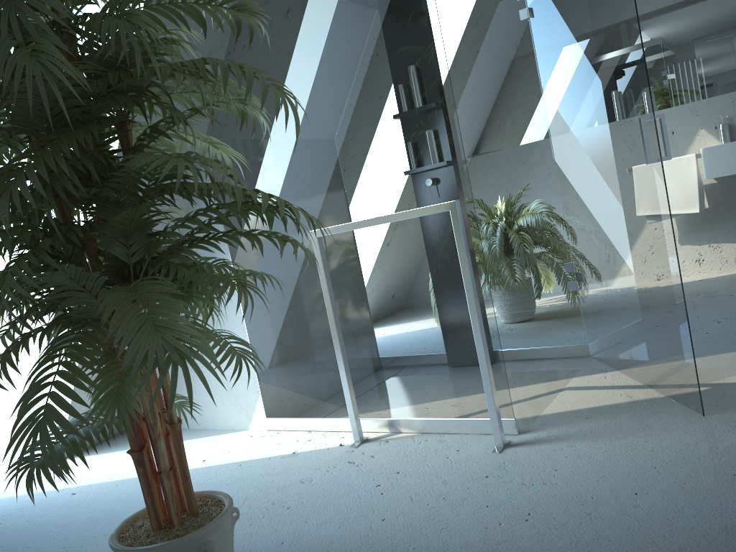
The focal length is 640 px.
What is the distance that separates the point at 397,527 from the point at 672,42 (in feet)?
13.8

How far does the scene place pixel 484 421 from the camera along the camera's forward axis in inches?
92.0

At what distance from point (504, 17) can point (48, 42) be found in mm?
2457

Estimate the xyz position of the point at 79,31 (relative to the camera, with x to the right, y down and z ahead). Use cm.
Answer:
(-62, -53, 137)

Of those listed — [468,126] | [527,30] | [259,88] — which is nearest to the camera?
[259,88]

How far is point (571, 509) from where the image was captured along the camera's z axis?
168 centimetres

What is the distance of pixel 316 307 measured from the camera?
268cm

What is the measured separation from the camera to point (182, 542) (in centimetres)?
137

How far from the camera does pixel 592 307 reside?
2925 mm

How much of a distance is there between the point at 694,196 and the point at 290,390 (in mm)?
3170

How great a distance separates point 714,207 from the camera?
449cm

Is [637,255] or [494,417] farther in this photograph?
[637,255]

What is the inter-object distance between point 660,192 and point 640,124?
232 mm

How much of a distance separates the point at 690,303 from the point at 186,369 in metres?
3.52

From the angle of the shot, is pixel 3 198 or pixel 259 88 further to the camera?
pixel 259 88

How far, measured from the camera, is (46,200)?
1.22 metres

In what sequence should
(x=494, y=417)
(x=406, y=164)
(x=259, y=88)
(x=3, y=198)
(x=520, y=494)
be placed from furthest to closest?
(x=259, y=88) → (x=406, y=164) → (x=494, y=417) → (x=520, y=494) → (x=3, y=198)

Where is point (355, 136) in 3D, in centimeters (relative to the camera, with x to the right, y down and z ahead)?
(-5, -53, 243)

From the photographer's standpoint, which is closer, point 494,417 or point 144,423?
point 144,423

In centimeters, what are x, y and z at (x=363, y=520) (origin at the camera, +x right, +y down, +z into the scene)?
(-1, 71, 186)

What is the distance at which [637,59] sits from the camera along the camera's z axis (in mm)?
2055

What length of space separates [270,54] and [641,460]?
6.55 ft

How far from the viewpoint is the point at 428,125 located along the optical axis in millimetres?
2254
